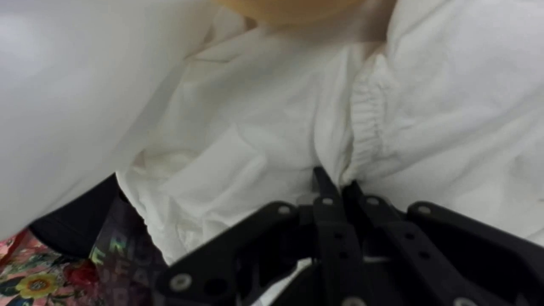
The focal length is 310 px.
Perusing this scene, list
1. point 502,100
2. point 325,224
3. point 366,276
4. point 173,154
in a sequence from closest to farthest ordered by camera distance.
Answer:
point 366,276 → point 325,224 → point 502,100 → point 173,154

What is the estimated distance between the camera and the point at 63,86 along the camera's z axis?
126mm

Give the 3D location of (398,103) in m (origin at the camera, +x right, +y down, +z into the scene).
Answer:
(0.053, -0.021, 0.131)

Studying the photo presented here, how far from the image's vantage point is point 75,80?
128 mm

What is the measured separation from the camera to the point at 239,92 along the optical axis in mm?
154

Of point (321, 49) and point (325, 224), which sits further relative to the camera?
point (321, 49)

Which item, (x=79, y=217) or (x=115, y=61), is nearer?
(x=115, y=61)

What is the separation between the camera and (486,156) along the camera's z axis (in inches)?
5.54

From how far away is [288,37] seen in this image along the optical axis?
0.458ft

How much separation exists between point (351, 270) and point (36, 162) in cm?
12.8

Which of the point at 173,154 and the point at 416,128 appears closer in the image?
the point at 416,128

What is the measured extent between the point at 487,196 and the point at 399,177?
0.148ft

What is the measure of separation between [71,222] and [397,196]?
1.251 feet

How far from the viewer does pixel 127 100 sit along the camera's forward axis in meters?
0.142

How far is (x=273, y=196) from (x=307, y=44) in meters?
0.079

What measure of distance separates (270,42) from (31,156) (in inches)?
4.32

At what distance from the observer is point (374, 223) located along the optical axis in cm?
11.3

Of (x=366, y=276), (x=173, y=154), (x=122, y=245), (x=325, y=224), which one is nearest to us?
(x=366, y=276)

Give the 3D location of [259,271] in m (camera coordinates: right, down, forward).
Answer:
(-0.005, 0.040, 0.108)

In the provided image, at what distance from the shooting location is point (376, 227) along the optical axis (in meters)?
0.109

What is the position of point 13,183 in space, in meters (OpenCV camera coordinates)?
(-0.104, 0.011, 0.125)

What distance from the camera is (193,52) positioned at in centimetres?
15.6

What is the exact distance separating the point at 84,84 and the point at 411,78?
0.135 meters
